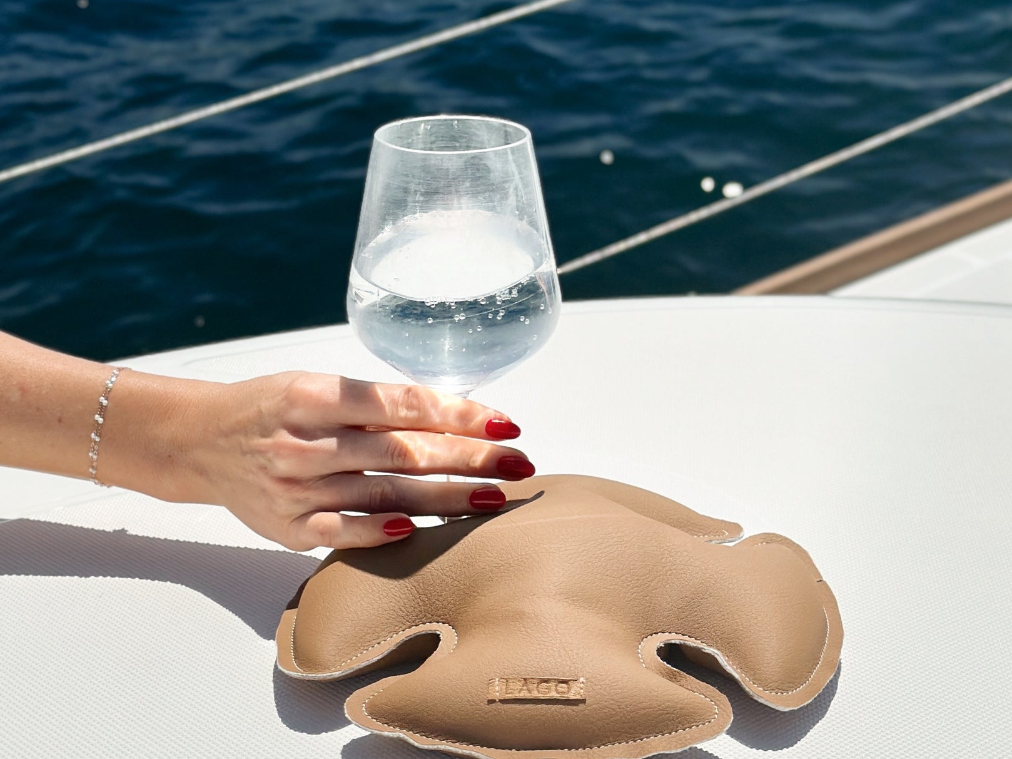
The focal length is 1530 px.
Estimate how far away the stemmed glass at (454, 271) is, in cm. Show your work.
Edges: (454, 114), (454, 395)
Real span ≈ 12.8 cm
Span in the image = 395 - 114 = 281 px
Distance = focal length × real span / span in the image = 1530 × 12.8 / 281 = 69.7 cm
